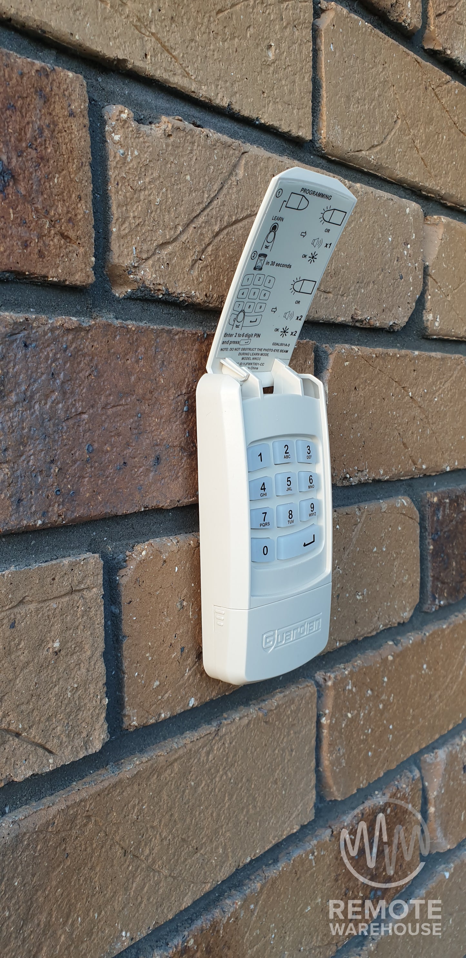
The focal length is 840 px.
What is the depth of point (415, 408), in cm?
57.9
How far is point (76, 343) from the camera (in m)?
0.369
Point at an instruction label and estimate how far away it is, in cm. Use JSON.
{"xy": [282, 275], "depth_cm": 40.3}
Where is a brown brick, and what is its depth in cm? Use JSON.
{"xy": [223, 216], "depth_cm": 42.5}
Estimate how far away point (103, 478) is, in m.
0.381
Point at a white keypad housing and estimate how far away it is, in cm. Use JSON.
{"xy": [269, 443], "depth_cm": 40.4}
